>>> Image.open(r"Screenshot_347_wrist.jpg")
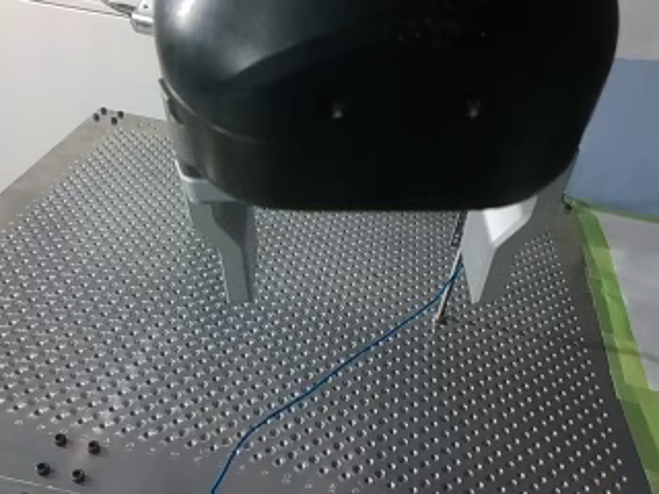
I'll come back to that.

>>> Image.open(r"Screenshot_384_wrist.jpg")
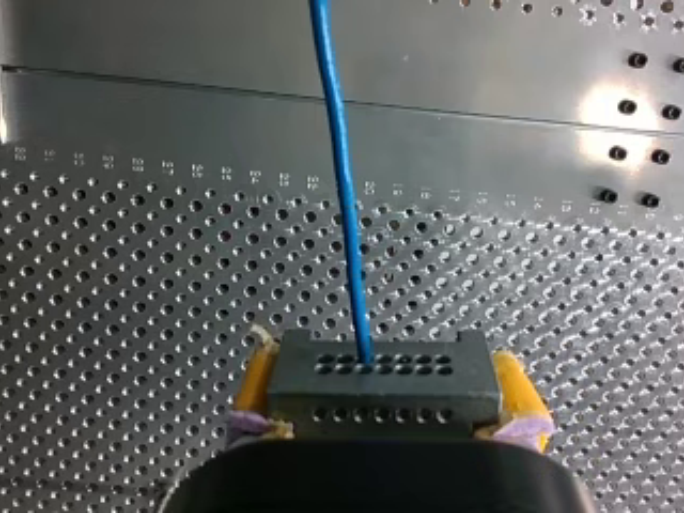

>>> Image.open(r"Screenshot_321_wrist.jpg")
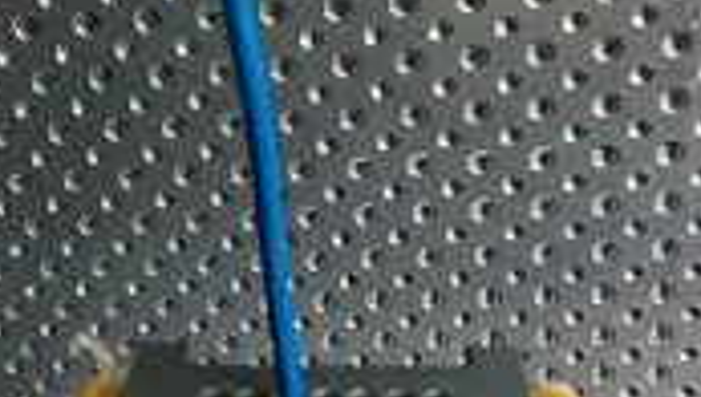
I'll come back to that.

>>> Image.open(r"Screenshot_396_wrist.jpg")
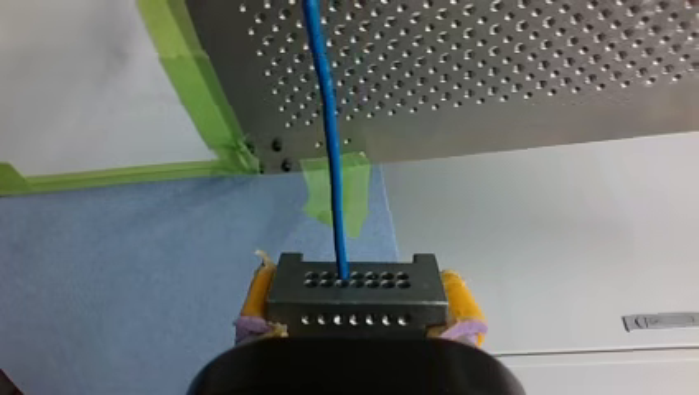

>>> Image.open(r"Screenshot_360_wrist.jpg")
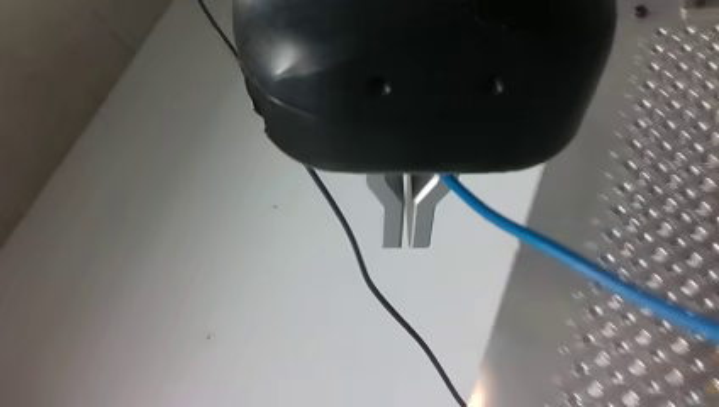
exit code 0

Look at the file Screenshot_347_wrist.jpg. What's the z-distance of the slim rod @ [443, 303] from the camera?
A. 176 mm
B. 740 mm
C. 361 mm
B.
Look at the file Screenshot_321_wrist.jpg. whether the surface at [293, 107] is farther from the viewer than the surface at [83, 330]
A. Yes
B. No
B.
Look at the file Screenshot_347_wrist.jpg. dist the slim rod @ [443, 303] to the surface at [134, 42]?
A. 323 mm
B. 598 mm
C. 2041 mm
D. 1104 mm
D.
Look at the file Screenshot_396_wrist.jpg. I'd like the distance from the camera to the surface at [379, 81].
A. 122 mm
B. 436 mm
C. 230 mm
B.
